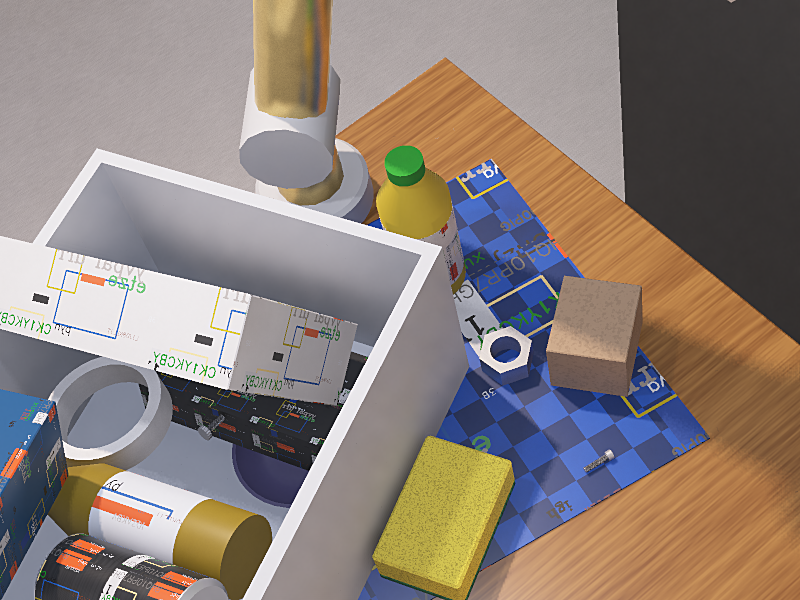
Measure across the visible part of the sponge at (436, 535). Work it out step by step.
Real span ≈ 11.2 cm
Edge pixels: (415, 589), (472, 449)
Span in the image = √((472 − 415)² + (589 − 449)²) = 151 px
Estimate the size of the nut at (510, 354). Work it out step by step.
Real span ≈ 4.3 cm
Edge pixels: (481, 364), (532, 347)
Span in the image = √((532 − 481)² + (364 − 347)²) = 54 px
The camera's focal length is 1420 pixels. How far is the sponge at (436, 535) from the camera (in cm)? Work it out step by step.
Depth = focal length × real span ÷ span in the image = 1420 × 11.2 ÷ 151 = 105.3 cm
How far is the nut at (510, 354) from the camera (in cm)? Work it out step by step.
Depth = focal length × real span ÷ span in the image = 1420 × 4.3 ÷ 54 = 113.1 cm
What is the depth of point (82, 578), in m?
0.935
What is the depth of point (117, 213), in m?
1.153
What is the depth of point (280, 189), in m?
1.231
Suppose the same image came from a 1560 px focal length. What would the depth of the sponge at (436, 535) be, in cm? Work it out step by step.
Depth = focal length × real span ÷ span in the image = 1560 × 11.2 ÷ 151 = 115.7 cm
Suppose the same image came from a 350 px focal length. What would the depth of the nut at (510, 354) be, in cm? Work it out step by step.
Depth = focal length × real span ÷ span in the image = 350 × 4.3 ÷ 54 = 27.9 cm
